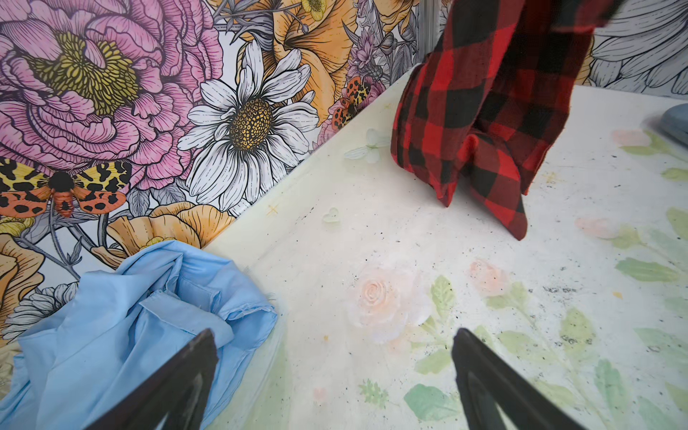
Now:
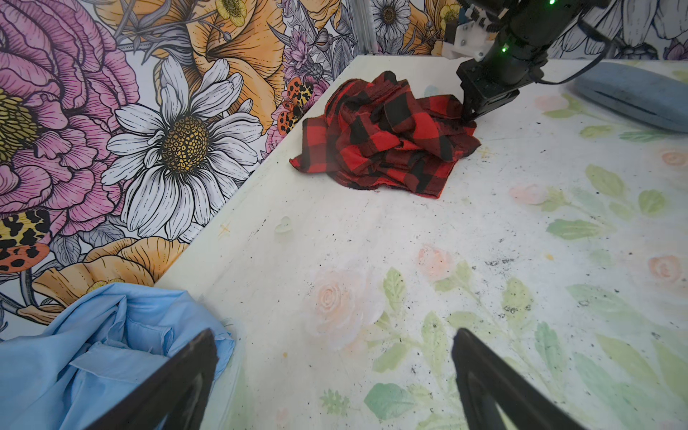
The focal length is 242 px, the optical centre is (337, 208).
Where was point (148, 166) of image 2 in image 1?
[217, 138]
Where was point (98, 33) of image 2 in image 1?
[201, 11]
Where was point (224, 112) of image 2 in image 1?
[288, 99]
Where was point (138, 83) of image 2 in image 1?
[223, 61]
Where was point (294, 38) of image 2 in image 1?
[362, 38]
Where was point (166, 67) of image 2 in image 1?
[249, 50]
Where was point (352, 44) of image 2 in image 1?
[414, 52]
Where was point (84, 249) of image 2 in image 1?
[152, 205]
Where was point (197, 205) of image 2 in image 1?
[250, 183]
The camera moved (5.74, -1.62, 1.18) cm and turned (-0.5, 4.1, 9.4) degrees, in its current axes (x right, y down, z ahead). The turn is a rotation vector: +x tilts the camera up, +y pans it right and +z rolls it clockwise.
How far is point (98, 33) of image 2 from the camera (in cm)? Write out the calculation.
In image 1: (201, 11)
Lens distortion: small, but non-square pixels can throw off triangulation
Estimated depth ≈ 33.3 cm
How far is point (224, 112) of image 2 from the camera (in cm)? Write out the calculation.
In image 1: (288, 99)
Lens distortion: small, but non-square pixels can throw off triangulation
Estimated depth ≈ 49.4 cm
